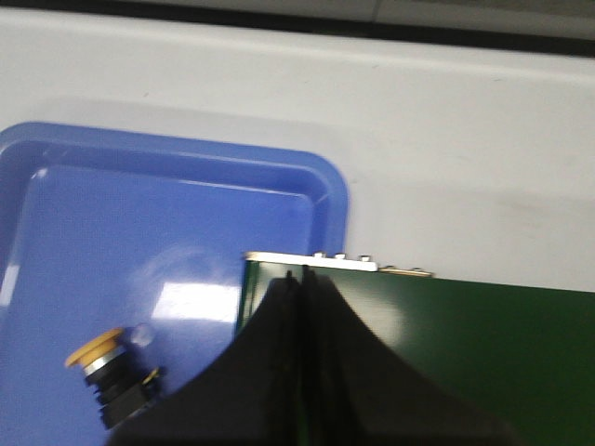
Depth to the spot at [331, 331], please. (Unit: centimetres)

It's 8.7 centimetres away.

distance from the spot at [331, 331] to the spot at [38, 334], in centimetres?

Just about 30.4 centimetres.

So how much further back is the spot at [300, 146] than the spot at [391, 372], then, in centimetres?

Roughly 27.5 centimetres farther from the camera.

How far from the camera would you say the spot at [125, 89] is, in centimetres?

Roughly 35.9 centimetres.

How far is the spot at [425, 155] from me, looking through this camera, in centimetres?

34.4 centimetres from the camera.

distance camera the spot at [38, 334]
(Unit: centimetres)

Depth: 31.9 centimetres.

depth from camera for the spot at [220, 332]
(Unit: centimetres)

It's about 31.7 centimetres away.

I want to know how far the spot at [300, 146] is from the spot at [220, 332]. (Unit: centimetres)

It's about 14.7 centimetres.

